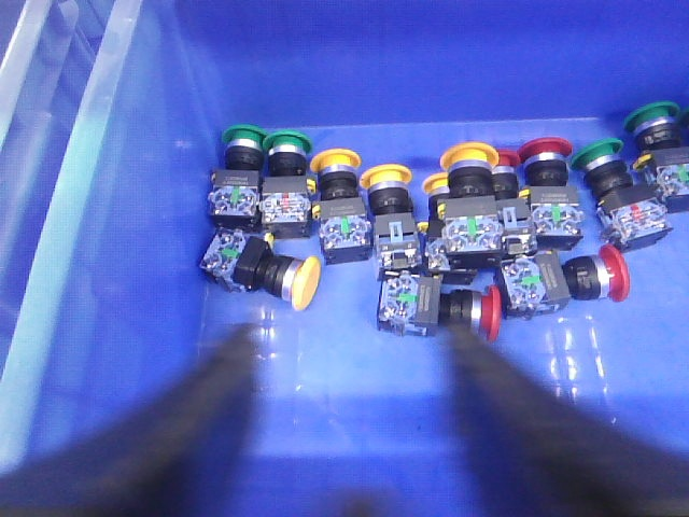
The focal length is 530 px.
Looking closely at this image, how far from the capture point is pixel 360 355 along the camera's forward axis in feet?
1.166

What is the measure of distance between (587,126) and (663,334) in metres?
0.169

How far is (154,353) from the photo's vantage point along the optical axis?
0.289 metres

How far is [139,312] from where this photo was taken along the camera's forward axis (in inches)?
10.70

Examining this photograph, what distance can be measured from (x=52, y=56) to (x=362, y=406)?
0.913ft

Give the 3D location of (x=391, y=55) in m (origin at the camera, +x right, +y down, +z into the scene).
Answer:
(0.032, -0.124, 0.366)

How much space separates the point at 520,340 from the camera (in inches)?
13.90

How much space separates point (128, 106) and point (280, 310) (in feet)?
0.538

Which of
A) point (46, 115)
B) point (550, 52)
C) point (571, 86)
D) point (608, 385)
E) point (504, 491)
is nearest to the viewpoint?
point (504, 491)

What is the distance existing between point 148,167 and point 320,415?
0.189 metres

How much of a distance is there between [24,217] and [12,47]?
0.299 ft

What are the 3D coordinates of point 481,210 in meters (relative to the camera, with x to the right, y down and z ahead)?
(0.086, -0.016, 0.335)

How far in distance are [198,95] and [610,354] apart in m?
0.323

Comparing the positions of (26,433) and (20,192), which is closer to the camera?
(26,433)

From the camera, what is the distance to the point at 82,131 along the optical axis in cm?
24.5

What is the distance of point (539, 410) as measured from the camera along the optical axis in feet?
0.246

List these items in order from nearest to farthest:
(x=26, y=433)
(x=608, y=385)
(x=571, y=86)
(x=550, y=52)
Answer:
(x=26, y=433)
(x=608, y=385)
(x=550, y=52)
(x=571, y=86)

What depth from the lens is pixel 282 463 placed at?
32.8cm

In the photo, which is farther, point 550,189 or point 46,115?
point 550,189

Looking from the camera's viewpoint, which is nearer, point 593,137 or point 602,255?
point 602,255

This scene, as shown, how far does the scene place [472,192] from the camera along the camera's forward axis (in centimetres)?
34.6

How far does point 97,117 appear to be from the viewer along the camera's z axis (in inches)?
9.81

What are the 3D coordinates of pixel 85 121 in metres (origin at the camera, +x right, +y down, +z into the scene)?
(-0.120, -0.053, 0.248)
